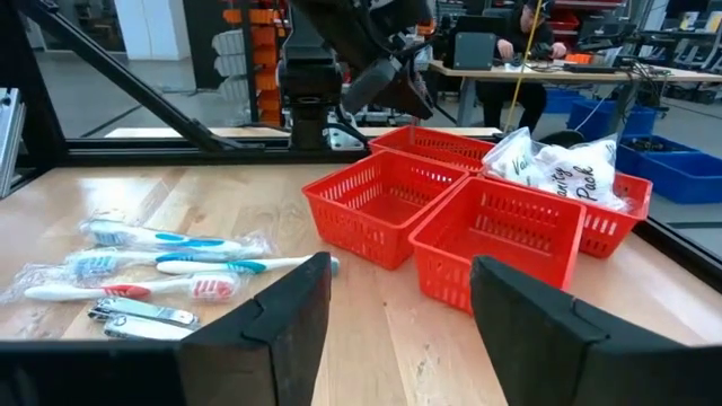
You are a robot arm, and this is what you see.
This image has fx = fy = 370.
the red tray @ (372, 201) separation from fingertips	336 mm
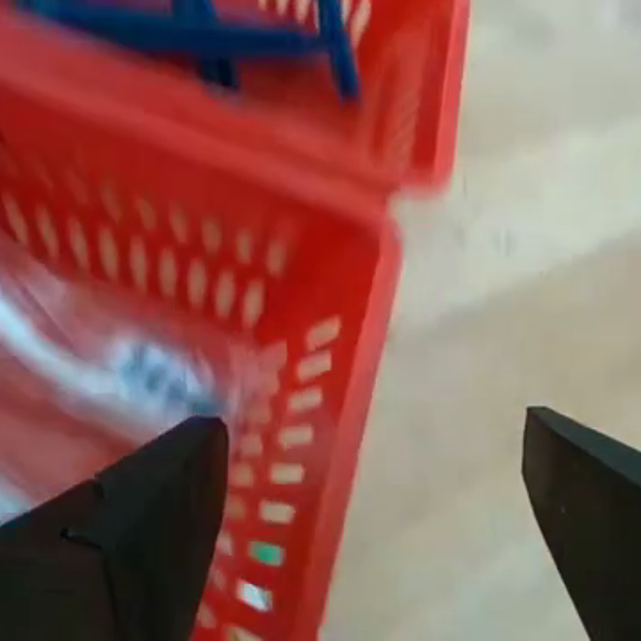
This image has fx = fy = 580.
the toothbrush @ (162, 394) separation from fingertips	58 mm
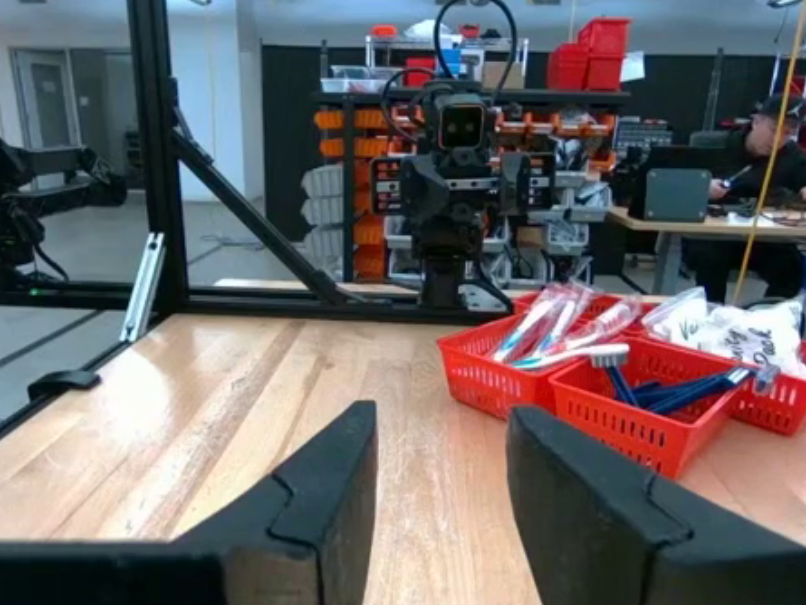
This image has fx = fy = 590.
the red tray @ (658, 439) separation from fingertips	356 mm
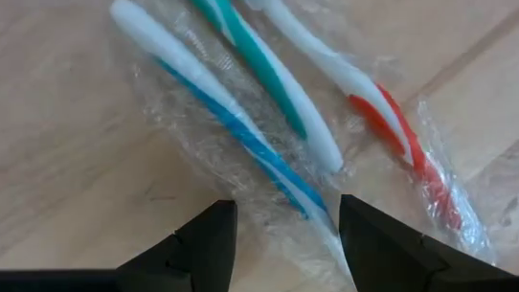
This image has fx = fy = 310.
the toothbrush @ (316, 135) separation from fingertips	27 mm
